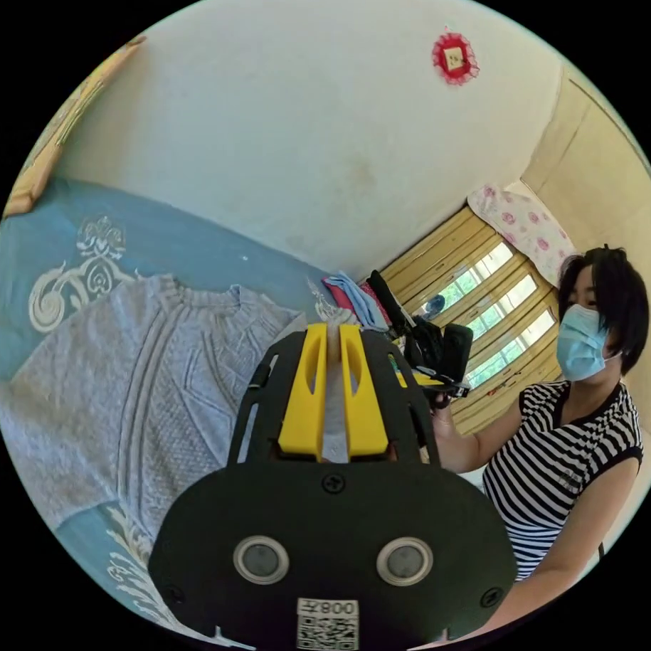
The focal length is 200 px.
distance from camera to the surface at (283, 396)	3.0 in
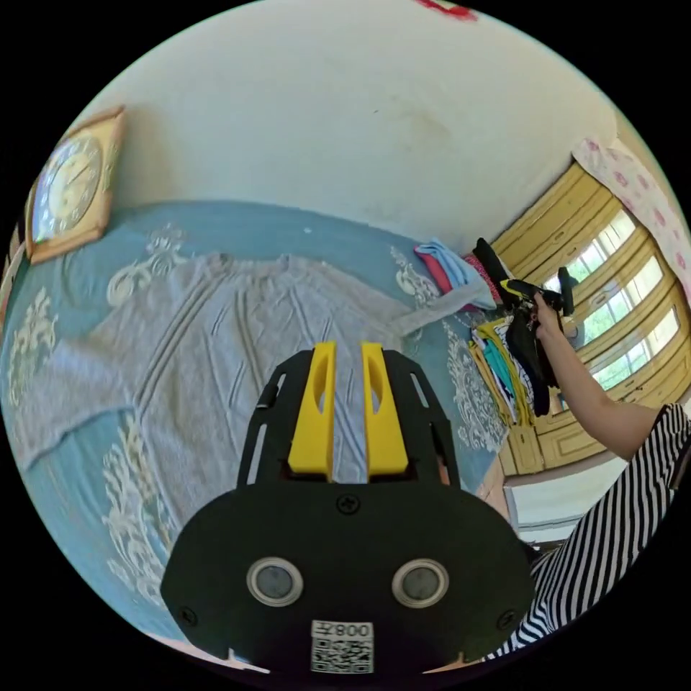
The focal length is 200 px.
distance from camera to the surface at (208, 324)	9.3 in
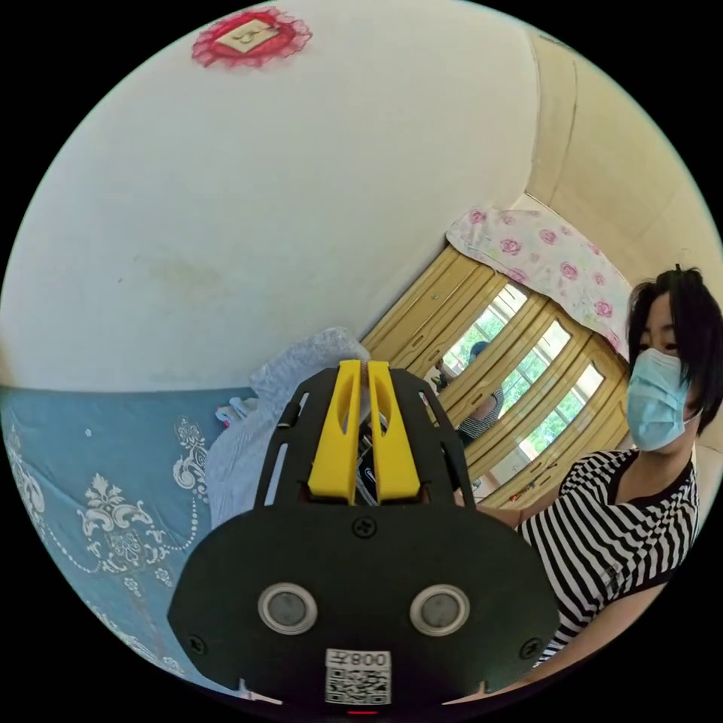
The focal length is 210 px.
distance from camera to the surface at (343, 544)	1.7 in
